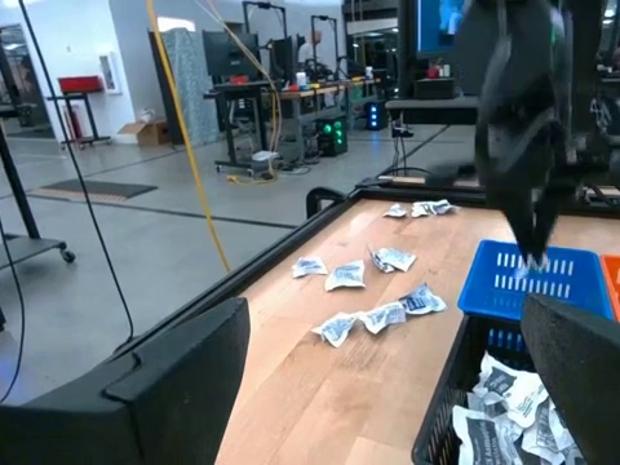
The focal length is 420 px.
What's the distance to pixel <315, 51> from the camera position (millimetres)?

about 4016mm

What's the distance to the bins at <478, 354> from the camera position (millimetres)?

about 327mm

What's the distance to pixel <371, 403> from the camera position (millimetres)?

about 329mm

What's the distance to pixel <545, 291> from the camera position (millimetres)?

about 415mm

